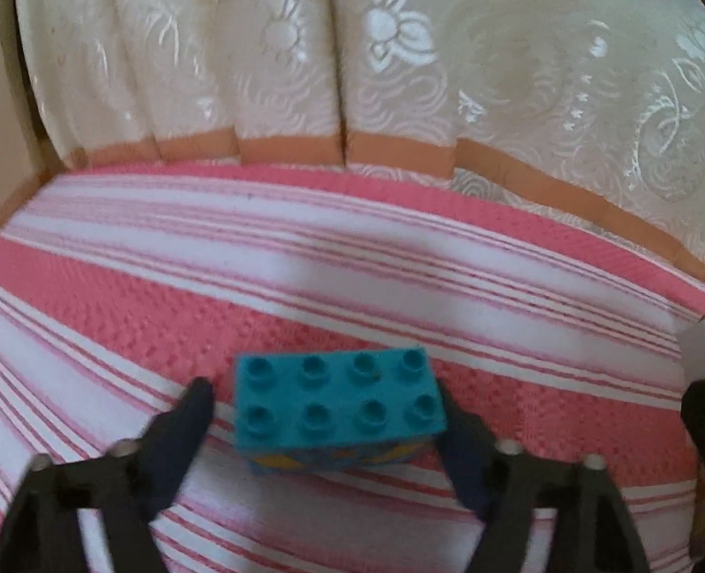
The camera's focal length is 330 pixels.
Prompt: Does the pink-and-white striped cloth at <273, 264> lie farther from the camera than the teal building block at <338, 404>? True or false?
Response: True.

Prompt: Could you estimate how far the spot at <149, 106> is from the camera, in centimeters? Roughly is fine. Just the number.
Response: 23

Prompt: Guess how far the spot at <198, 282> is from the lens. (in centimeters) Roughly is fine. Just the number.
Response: 17

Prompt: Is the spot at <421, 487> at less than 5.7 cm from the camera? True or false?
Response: False.

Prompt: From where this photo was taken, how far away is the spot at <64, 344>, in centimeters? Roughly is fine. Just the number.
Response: 13

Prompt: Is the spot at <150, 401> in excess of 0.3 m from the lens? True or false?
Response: False.

